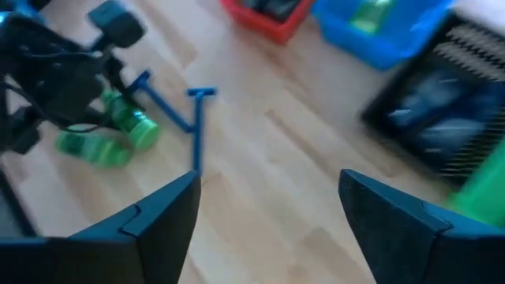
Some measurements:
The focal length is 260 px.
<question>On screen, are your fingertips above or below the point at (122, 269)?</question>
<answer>above</answer>
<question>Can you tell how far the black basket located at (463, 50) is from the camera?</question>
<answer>around 27.8 centimetres</answer>
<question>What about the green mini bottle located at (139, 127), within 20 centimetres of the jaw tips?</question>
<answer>no</answer>
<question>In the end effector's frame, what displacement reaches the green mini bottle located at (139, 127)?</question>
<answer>left by 14.8 centimetres / down by 3.9 centimetres / forward by 20.4 centimetres</answer>
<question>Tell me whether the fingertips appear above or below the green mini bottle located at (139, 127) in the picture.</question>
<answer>below</answer>
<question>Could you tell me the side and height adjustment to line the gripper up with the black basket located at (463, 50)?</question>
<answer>right by 22.0 centimetres / up by 5.1 centimetres</answer>
